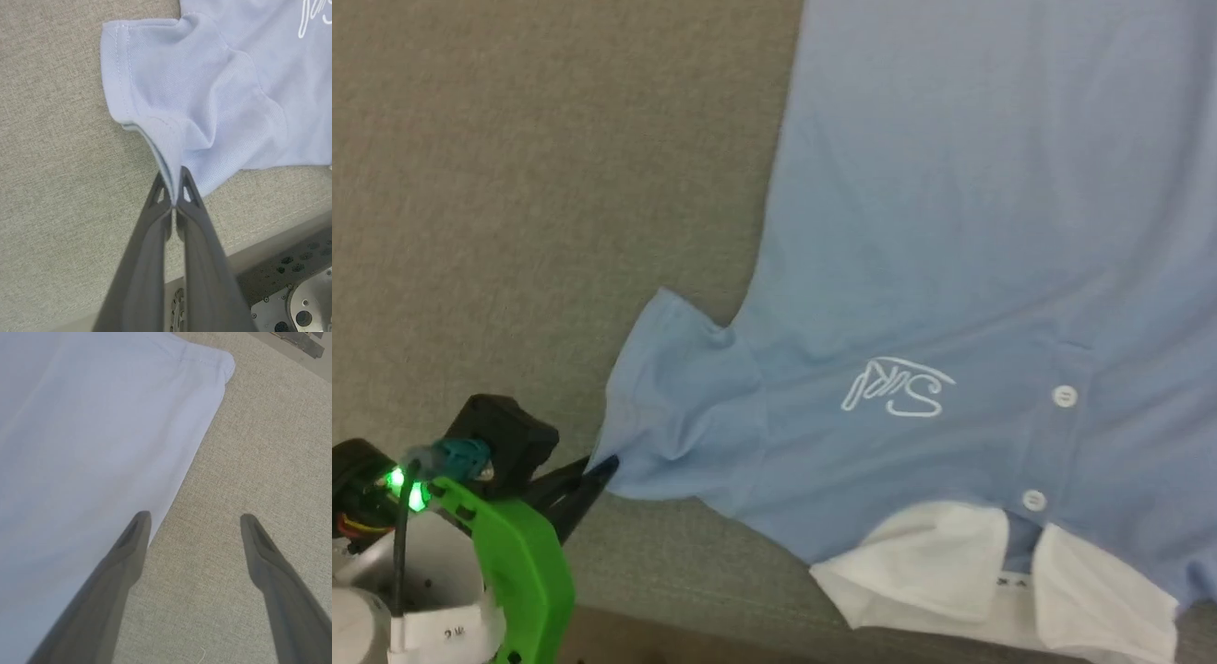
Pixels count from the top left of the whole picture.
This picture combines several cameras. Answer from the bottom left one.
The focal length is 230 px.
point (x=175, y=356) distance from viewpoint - 24cm.
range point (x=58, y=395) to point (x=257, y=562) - 22cm.
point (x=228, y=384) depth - 24cm.
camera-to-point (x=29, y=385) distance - 21cm.
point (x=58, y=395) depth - 22cm.
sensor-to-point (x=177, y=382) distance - 23cm.
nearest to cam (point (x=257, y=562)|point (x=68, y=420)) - Point (x=257, y=562).
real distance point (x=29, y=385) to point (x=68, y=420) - 5cm.
